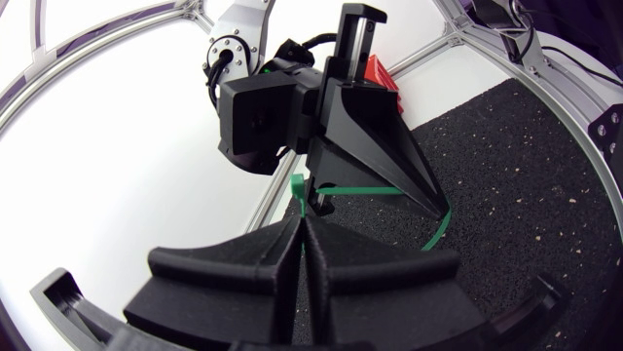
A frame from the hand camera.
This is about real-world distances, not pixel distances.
Measured point to point, point <474, 200> and point <391, 262> are 10 in apart.
Point <311, 90> appears at a camera distance of 5 in.
Comparing point <474, 200> with point <391, 262>, the object at greater depth is point <474, 200>.
Along the camera's viewing axis, point <343, 13> is 4 in out.
Point <359, 275> lies at a distance from point <311, 90> of about 5 in.
In this image, the depth of point <437, 308> is roughly 1 in.
